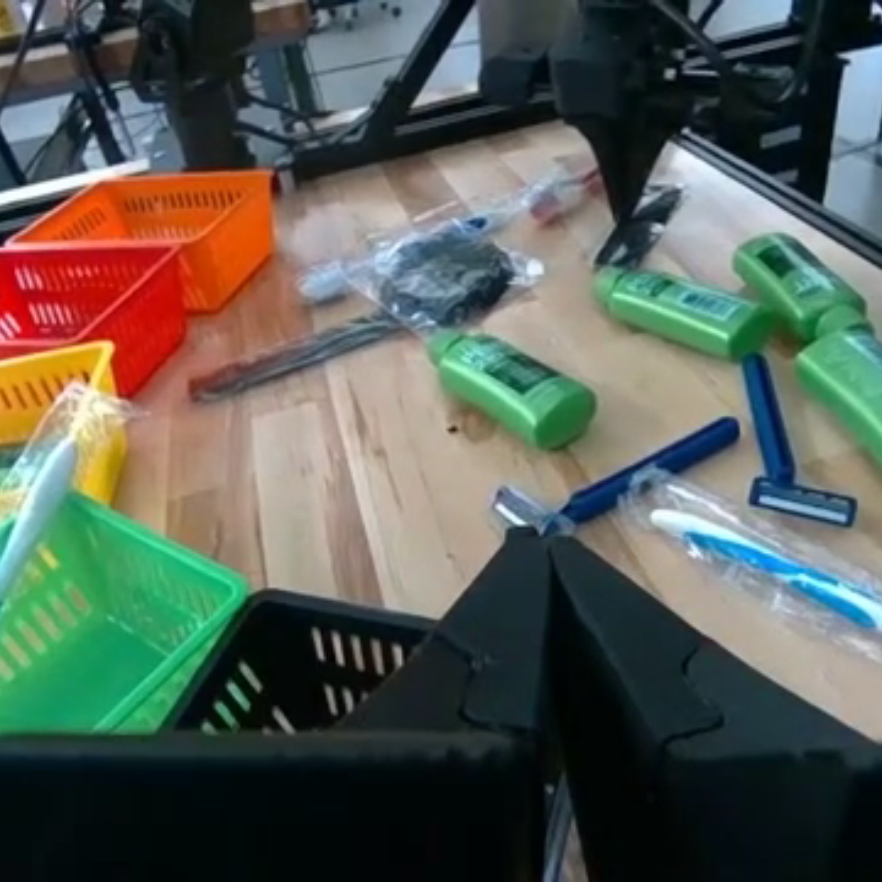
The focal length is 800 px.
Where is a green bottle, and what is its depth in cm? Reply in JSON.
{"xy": [496, 378], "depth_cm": 37.8}
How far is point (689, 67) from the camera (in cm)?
45.1
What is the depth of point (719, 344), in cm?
39.4
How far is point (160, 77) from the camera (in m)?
0.628
